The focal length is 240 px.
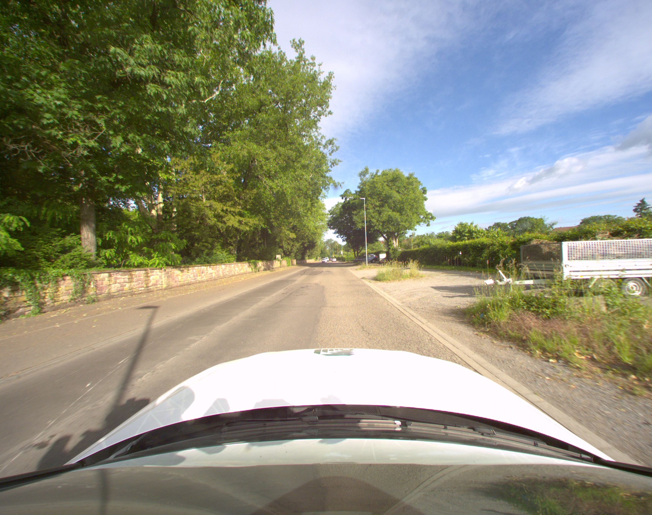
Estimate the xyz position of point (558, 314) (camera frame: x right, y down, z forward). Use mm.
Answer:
(3923, 992, 4202)

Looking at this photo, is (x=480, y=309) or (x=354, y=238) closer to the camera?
(x=480, y=309)

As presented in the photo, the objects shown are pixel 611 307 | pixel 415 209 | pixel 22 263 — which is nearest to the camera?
pixel 611 307

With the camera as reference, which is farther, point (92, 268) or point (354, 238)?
point (354, 238)

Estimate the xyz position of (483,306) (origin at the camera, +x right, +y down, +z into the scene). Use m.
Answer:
(3.45, 1.13, 5.52)

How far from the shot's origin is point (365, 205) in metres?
31.6

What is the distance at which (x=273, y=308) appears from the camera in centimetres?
745

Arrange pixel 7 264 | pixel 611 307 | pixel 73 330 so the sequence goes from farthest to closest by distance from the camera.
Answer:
pixel 7 264 → pixel 73 330 → pixel 611 307

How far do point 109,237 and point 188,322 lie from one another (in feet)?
29.0

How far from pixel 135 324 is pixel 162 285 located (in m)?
8.25

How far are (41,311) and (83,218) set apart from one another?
5904 mm

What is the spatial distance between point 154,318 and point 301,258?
200 feet

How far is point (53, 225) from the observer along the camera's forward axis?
10107 millimetres

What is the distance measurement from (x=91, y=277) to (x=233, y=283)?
6.88 meters

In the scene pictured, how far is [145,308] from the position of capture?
24.9 ft

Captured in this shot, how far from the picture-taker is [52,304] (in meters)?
7.79

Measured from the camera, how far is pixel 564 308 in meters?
4.18

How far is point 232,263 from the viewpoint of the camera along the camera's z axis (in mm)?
21840

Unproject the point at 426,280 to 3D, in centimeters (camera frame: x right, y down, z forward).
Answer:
(495, 125, 1259)

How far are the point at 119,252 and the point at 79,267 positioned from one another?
4446mm

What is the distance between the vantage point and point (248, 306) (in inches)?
310

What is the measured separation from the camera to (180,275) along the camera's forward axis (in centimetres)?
1443

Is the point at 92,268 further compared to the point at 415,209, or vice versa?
the point at 415,209
